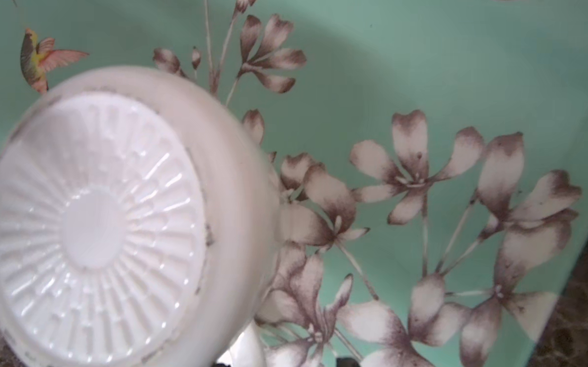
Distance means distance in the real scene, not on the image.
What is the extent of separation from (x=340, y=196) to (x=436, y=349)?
7.7 cm

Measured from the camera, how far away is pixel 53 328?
86mm

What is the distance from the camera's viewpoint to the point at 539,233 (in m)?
0.145

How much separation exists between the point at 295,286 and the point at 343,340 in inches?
1.29

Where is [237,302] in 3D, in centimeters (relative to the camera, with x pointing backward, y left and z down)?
(-8.6, 1.5, 2.9)

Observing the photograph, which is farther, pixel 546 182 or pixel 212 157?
pixel 546 182

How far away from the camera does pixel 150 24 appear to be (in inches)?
7.58

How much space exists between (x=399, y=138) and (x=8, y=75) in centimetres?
24.5

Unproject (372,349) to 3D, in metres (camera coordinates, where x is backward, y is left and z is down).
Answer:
(-0.155, -0.037, 0.073)

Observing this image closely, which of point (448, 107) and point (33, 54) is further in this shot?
point (33, 54)

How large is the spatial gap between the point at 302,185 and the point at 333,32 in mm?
75

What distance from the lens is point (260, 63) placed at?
178 millimetres

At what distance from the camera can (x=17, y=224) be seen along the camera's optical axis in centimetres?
9.2

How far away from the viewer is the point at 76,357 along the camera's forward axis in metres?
0.084

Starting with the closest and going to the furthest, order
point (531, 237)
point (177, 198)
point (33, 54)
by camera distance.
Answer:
point (177, 198) < point (531, 237) < point (33, 54)

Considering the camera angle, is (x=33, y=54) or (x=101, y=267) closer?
(x=101, y=267)

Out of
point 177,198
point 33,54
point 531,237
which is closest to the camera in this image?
point 177,198

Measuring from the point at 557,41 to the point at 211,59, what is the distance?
0.547 ft

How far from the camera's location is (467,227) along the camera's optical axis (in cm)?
15.3

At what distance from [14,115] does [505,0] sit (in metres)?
0.284

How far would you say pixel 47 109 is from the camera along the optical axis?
9.1 centimetres

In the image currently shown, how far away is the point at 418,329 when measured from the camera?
153 millimetres

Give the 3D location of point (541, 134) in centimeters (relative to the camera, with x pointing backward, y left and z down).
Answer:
(-15.1, -11.0, -2.0)
